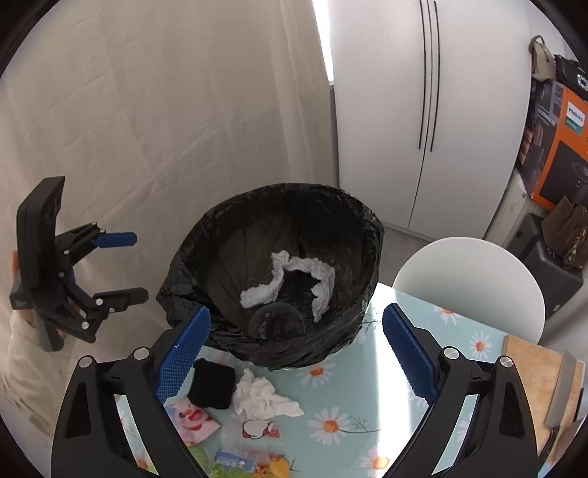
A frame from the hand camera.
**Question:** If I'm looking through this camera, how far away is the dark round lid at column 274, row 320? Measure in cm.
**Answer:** Approximately 36.0 cm.

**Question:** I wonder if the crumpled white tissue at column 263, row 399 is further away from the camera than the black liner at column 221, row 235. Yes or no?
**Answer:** No.

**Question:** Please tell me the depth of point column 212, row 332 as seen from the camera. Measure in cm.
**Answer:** Approximately 18.3 cm.

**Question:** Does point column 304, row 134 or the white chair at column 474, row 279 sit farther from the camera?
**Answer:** Point column 304, row 134.

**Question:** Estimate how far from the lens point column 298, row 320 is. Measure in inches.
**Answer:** Approximately 13.7 in.

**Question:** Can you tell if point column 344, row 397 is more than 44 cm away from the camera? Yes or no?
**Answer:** No.

